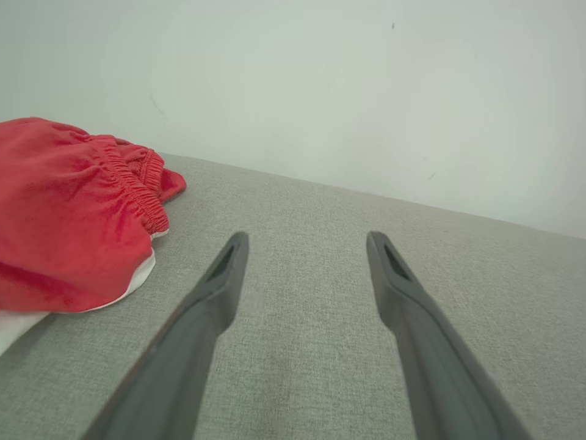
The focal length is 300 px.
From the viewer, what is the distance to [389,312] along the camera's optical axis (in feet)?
0.27

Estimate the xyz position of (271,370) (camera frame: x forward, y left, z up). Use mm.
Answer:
(185, 13, -92)

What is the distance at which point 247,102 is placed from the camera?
53.0 centimetres

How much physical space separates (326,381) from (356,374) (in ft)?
0.07

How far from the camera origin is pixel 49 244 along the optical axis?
170mm

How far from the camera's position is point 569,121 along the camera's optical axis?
52.7 centimetres

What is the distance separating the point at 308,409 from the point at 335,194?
26.8 cm

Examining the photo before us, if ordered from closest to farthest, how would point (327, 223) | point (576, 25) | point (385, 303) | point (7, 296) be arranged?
1. point (385, 303)
2. point (7, 296)
3. point (327, 223)
4. point (576, 25)

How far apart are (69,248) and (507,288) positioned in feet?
1.20

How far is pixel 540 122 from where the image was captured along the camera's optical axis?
532mm

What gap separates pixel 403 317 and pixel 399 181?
1.862 feet

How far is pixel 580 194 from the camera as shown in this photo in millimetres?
602

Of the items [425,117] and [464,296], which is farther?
[425,117]

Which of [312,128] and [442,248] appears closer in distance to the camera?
[442,248]

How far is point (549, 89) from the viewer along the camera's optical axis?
1.647ft

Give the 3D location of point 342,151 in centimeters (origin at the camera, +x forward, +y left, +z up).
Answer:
(57.1, -9.5, 13.1)

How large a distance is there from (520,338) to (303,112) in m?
0.45

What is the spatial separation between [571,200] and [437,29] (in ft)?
1.56

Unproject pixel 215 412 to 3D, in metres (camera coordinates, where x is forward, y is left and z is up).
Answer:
(0.163, 0.042, -0.104)

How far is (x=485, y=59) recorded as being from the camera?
1.584 ft

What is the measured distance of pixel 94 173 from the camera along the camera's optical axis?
20.6 cm

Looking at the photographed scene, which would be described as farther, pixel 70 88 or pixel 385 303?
pixel 70 88

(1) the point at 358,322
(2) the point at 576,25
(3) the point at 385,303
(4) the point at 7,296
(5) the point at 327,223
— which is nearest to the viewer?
(3) the point at 385,303
